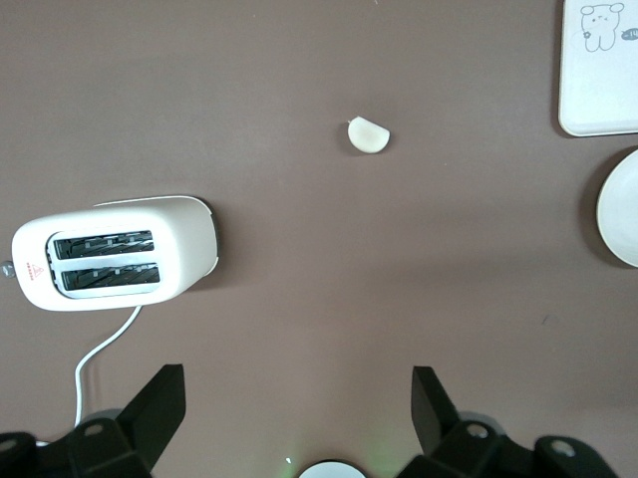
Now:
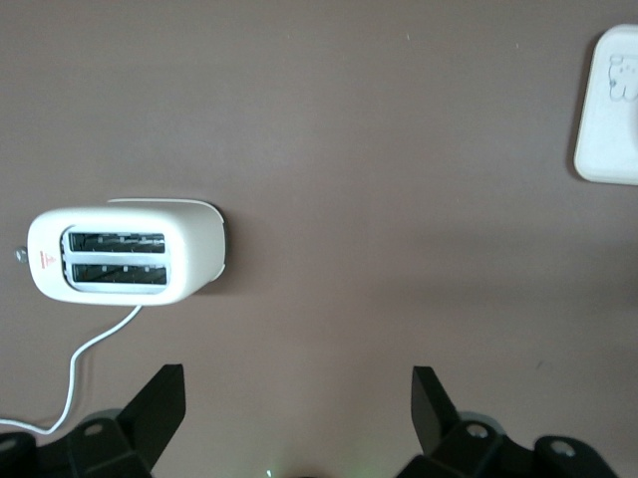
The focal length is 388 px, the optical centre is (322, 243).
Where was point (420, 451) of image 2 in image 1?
on the gripper
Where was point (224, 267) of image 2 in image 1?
[218, 260]
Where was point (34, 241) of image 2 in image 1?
[19, 253]
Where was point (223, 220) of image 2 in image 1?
[211, 212]
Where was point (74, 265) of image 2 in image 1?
[63, 273]
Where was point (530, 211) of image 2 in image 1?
[519, 172]
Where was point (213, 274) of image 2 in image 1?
[207, 267]
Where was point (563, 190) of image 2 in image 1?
[550, 147]
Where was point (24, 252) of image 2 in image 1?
[10, 266]
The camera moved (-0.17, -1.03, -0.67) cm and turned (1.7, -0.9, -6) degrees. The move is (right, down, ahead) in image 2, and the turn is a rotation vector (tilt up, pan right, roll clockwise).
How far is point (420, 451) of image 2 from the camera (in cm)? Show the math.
Same point in image 1: it moves with the camera, so can't triangulate
Depth by eye ≈ 68.2 cm
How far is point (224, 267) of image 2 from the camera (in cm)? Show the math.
Same point in image 1: (218, 260)
Lens distortion: small
Corrected for the turn = (218, 260) rotated by (-1.7, 0.9, 6) degrees = (223, 261)
Parallax in y = 261 - 267 = -6 px, too small to triangulate
Depth by eye ≈ 65.3 cm
